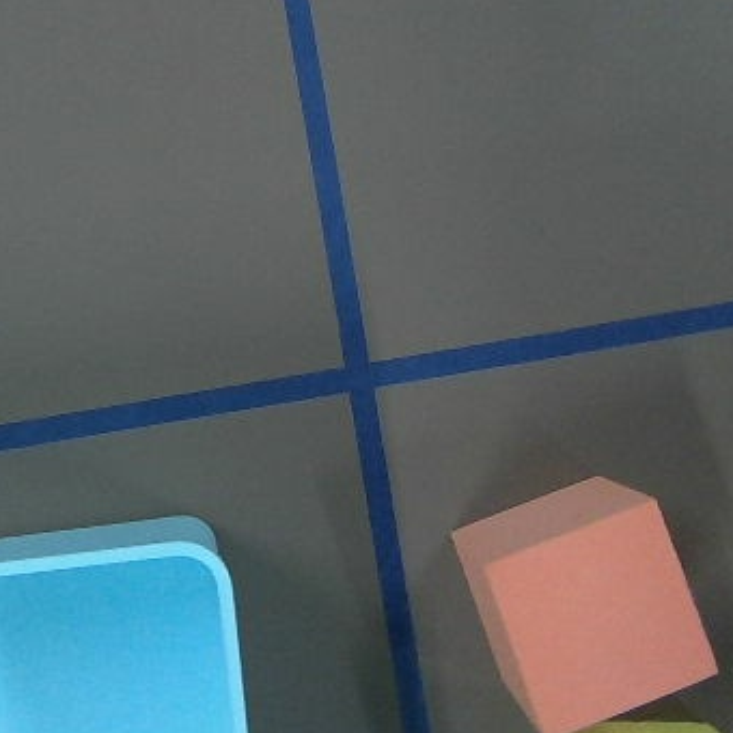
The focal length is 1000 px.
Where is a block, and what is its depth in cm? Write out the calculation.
Pixel: (576, 574)
Opposite edges: (545, 497), (624, 709)
Size in pixels = √((624 − 545)² + (709 − 497)²) = 226 px
Physical size ≈ 7.8 cm
Depth = focal length × physical size / size in pixels = 1000 × 7.8 / 226 = 34.5 cm
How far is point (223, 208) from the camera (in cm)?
40.3
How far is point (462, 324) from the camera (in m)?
0.40
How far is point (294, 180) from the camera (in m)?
0.40
